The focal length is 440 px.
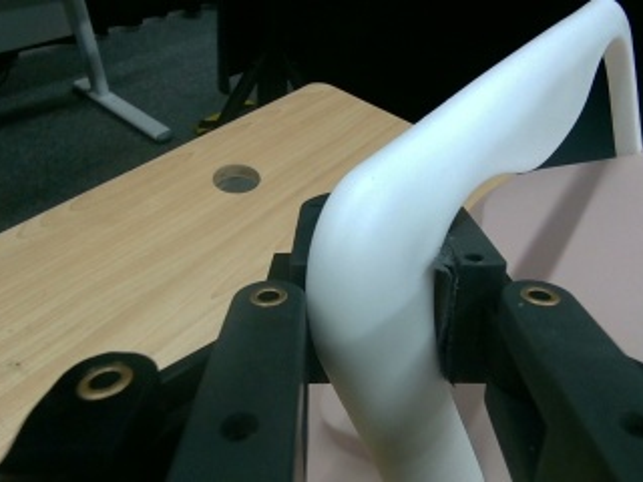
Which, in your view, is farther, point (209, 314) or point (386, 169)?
point (209, 314)

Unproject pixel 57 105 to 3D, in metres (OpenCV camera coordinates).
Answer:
(-0.979, -0.504, 1.671)

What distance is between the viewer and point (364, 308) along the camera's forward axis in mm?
84

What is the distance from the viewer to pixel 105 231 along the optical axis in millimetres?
406

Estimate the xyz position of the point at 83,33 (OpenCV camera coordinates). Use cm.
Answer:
(-80.0, -70.1, 151.0)

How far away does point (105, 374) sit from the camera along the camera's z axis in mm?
64

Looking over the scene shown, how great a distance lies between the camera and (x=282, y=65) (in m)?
1.444

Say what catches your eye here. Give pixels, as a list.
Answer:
- handle (485, 131)

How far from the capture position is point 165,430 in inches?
2.60

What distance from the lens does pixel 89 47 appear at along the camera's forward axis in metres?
1.549

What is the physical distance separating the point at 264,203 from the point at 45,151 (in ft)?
4.491

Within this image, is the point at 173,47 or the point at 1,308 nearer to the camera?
the point at 1,308

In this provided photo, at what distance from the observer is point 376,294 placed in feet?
0.275

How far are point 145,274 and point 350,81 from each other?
103.6cm

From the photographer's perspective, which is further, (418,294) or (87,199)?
(87,199)

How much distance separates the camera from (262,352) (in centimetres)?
6.5

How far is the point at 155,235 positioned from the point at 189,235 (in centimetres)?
3.0

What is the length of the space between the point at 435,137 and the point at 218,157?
0.434 meters
